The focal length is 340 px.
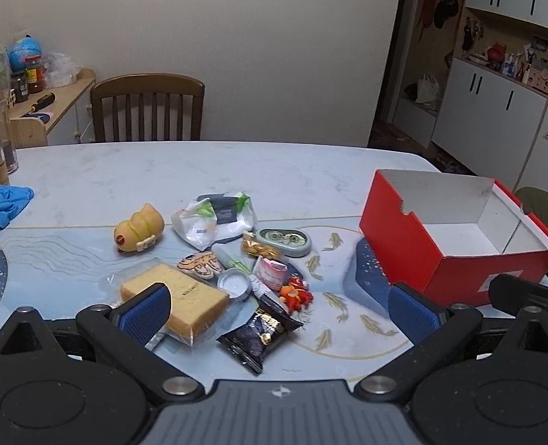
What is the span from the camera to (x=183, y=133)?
1.306m

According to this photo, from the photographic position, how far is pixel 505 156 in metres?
1.940

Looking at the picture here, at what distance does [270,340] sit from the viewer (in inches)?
13.04

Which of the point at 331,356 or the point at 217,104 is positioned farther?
the point at 217,104

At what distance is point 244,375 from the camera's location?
0.320 metres

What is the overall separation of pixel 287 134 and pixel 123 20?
2.870 feet

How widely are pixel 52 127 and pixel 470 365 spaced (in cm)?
94.0

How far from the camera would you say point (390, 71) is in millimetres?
3051

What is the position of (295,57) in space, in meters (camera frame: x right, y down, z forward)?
(0.088, -0.691, 1.297)

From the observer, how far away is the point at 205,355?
334 mm

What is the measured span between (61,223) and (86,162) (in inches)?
8.34

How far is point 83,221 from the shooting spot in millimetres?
479

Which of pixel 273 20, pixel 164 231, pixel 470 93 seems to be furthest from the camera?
pixel 470 93

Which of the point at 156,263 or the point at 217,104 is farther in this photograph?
the point at 217,104

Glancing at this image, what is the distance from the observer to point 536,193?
29.55 inches

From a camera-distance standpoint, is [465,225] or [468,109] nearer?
[465,225]

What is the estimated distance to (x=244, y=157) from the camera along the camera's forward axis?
71.3cm

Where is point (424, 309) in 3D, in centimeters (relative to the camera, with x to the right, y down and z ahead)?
(5.1, 3.0, 10.6)

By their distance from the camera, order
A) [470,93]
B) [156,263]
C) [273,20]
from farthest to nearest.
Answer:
[470,93], [273,20], [156,263]

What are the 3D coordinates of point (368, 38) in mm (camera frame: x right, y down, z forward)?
(423, -820, 1313)

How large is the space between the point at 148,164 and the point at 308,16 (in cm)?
99.2

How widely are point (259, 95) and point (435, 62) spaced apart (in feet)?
7.183

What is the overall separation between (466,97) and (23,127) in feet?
9.052
